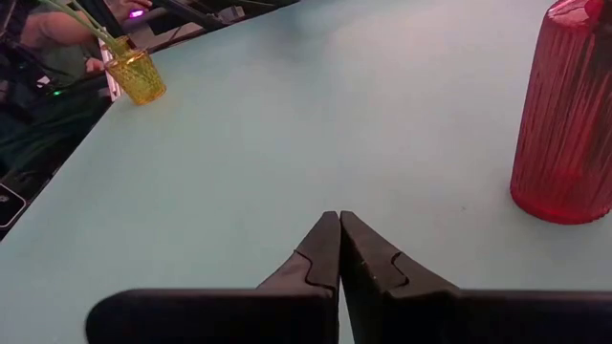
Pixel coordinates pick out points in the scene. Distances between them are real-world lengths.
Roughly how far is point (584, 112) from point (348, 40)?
14.10 inches

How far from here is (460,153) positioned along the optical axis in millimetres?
233

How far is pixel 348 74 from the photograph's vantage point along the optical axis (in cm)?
37.6

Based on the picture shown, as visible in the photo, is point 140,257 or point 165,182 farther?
point 165,182

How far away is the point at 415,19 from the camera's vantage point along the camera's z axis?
430mm

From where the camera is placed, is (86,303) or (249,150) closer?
(86,303)

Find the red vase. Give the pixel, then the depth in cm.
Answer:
(566,114), 14.5 cm

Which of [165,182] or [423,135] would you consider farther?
[165,182]

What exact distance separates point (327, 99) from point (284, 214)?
0.162 meters

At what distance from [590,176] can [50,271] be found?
15.91 inches

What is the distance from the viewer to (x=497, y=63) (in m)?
0.302

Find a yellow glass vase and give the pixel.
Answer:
(136,74)

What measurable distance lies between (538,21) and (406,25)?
0.503ft

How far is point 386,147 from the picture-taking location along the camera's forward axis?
10.28 inches

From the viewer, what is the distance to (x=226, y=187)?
28.6cm

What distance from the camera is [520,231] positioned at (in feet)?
0.578

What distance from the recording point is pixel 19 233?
330 millimetres

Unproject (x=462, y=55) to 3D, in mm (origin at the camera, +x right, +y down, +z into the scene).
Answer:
(165, -128, 331)

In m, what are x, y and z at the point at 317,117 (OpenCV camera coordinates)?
(0.009, -0.060, 0.326)
